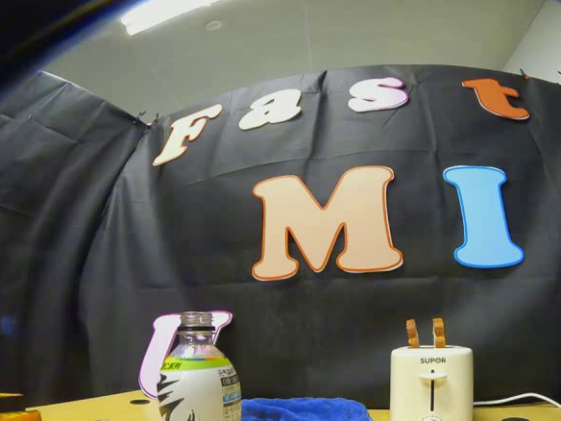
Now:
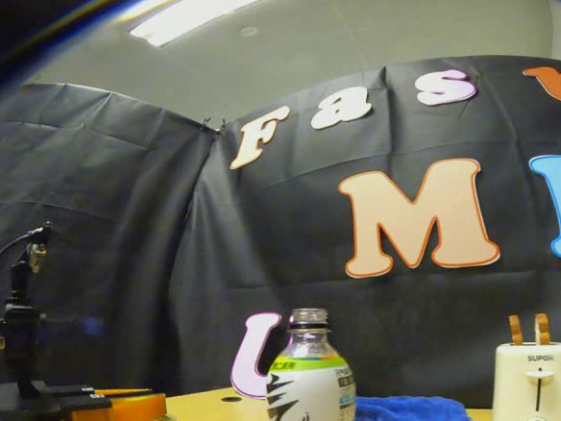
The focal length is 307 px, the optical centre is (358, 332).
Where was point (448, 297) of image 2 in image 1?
[350, 301]
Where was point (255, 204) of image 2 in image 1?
[170, 203]
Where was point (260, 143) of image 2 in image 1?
[186, 141]
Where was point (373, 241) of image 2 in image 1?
[280, 245]
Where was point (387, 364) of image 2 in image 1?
[292, 366]
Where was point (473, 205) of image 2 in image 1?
[381, 212]
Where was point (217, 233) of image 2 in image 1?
[131, 231]
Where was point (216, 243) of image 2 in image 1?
[129, 242]
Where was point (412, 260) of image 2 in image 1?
[317, 265]
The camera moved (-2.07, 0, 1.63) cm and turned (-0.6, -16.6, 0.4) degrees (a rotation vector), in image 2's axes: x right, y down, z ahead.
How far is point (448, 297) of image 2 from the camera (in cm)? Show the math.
Same point in image 1: (350, 301)
Lens distortion: too large to triangulate
Estimated depth ≈ 68.1 cm
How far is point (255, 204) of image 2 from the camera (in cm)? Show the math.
Same point in image 1: (170, 203)
Lens distortion: too large to triangulate
Estimated depth ≈ 97.7 cm
